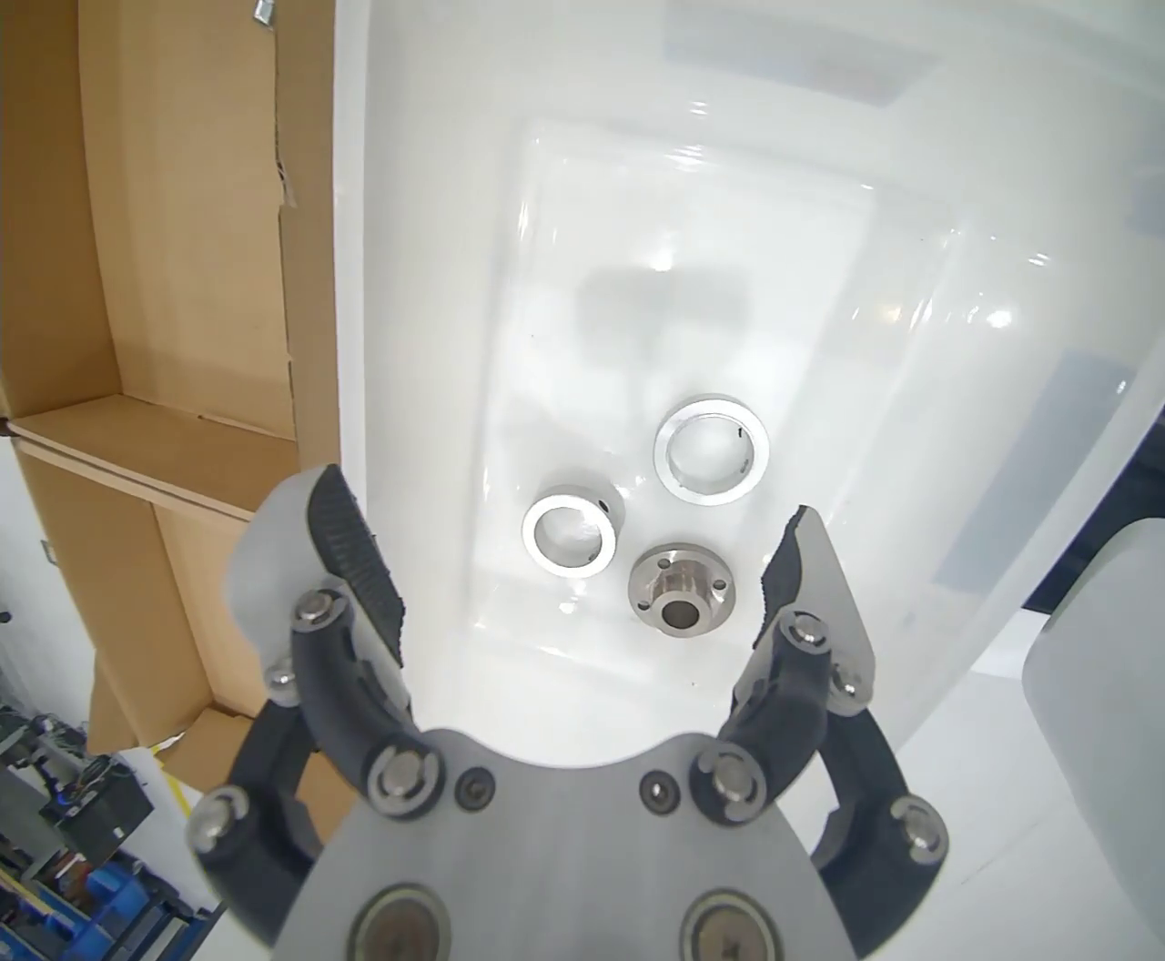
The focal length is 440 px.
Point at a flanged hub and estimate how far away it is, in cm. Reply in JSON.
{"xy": [677, 591], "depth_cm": 21.0}
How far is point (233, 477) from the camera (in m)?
0.214
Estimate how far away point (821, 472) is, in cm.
19.8
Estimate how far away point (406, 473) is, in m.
0.248
